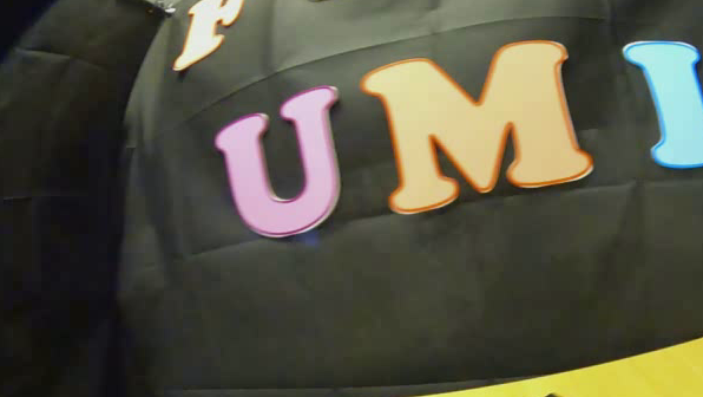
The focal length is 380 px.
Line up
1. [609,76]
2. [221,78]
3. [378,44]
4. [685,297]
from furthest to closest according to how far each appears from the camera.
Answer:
1. [221,78]
2. [378,44]
3. [609,76]
4. [685,297]

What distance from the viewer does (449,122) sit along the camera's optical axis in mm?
587

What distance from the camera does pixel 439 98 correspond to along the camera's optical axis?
596 mm

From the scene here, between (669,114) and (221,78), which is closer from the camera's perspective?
(669,114)

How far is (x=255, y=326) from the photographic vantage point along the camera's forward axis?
0.718m

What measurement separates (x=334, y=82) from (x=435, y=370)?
62.2 centimetres

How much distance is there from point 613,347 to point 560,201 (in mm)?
300

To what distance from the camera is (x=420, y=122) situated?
0.606 metres

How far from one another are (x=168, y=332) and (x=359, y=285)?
0.534 meters

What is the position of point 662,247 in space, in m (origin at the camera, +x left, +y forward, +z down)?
(-0.477, 0.430, 0.063)

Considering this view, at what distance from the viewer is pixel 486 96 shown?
567 mm

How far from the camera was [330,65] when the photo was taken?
0.690m

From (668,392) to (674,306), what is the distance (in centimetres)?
18.8

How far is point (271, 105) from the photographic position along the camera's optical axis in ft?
2.432

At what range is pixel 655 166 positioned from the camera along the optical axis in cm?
45.4

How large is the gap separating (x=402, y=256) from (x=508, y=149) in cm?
26.6

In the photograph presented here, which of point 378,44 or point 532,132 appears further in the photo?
point 378,44

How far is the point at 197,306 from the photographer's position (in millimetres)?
780

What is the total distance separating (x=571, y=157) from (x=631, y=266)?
0.734 feet

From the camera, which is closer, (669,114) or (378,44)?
(669,114)

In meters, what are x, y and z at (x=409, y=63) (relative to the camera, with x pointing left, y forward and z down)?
(-0.081, 0.624, -0.274)

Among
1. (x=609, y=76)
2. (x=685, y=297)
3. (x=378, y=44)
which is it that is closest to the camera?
(x=685, y=297)

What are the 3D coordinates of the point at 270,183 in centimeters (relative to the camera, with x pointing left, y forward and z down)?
(16.1, 73.3, -3.8)
